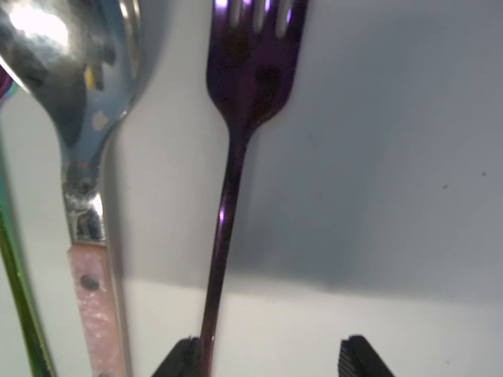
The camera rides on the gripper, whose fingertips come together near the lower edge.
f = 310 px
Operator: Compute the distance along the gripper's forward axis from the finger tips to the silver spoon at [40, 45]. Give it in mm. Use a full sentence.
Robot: Depth-wise, along the approach, the silver spoon at [40, 45] lies in front of the fingers by 20 mm.
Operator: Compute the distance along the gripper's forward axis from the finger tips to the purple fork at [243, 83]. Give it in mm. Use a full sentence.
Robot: Depth-wise, along the approach, the purple fork at [243, 83] lies in front of the fingers by 28 mm.
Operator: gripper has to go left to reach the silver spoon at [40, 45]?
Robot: yes
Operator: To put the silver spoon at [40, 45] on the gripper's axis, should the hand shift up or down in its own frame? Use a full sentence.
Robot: For pointing at the silver spoon at [40, 45], the required vertical shift in the gripper's own frame is up.
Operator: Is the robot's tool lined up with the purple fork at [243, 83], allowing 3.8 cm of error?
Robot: no
